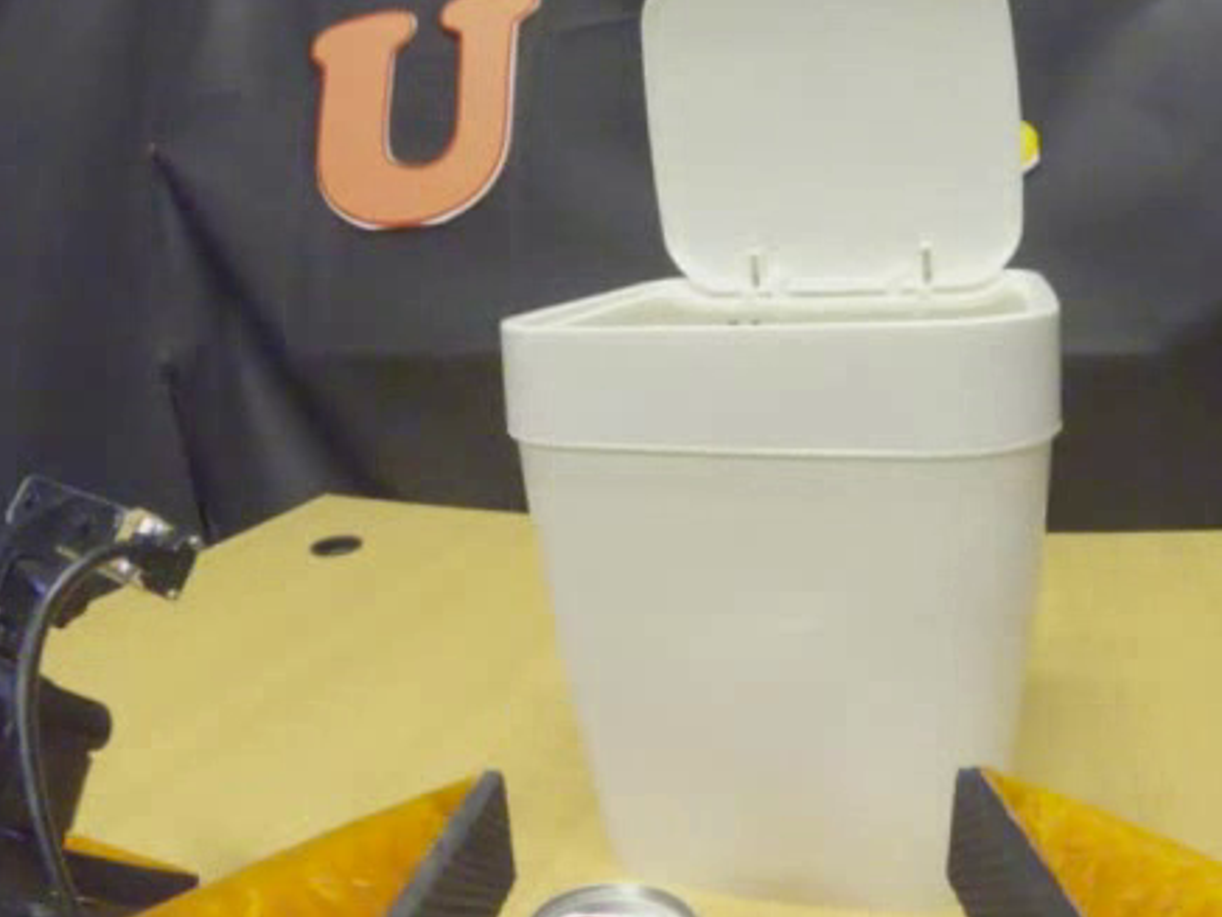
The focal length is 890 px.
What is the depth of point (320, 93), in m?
0.95
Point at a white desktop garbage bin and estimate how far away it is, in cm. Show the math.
Location: (777, 405)
Opposite edges: (508, 424), (1058, 424)
Span in the image = 1058 - 508 = 550 px
True span ≈ 18.0 cm
Depth = focal length · true span / span in the image = 890 · 18.0 / 550 = 29.1 cm
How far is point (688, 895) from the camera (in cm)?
34.7
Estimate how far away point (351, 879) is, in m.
0.10
